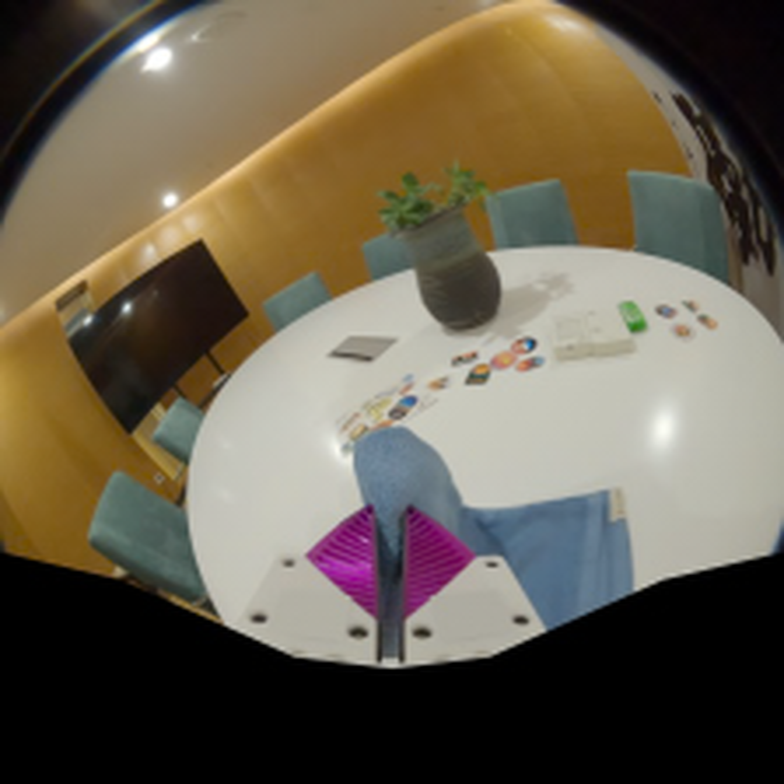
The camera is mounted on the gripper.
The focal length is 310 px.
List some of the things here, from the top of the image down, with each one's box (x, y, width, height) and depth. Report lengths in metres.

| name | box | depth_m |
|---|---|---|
| green potted plant | [378, 161, 122, 168] | 0.630 |
| teal chair | [486, 178, 92, 70] | 1.219 |
| dark vase | [396, 206, 104, 123] | 0.630 |
| teal chair | [360, 234, 53, 46] | 1.881 |
| teal chair | [262, 273, 70, 56] | 2.132 |
| gray notebook | [329, 336, 67, 24] | 0.968 |
| round colorful sticker | [511, 336, 25, 18] | 0.559 |
| round colorful sticker | [490, 350, 28, 21] | 0.557 |
| teal chair | [150, 399, 53, 67] | 1.355 |

